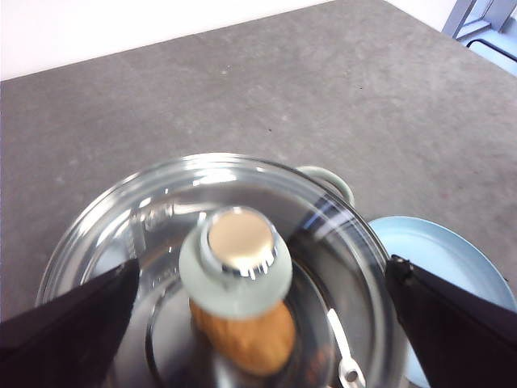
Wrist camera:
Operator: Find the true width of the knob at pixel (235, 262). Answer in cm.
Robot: About 6.6 centimeters, judging by the image.
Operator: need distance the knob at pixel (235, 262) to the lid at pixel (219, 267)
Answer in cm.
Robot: The distance is about 1.0 centimeters.
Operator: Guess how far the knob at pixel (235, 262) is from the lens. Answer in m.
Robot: Depth: 0.208 meters.
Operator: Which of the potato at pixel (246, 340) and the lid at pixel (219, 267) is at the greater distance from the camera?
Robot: The potato is farther.
